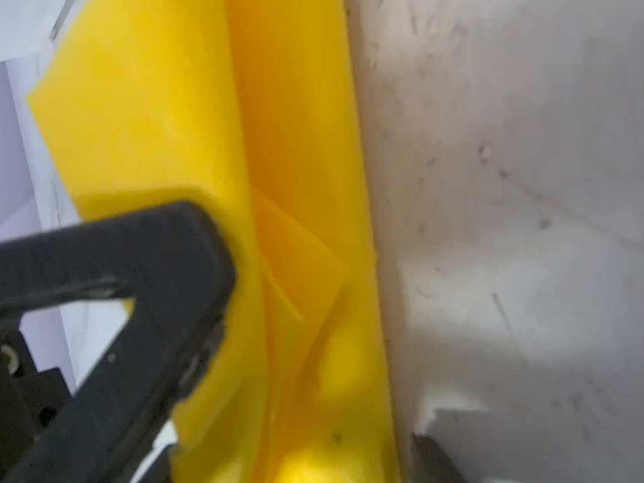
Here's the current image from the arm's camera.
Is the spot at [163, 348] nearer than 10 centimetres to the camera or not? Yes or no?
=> yes
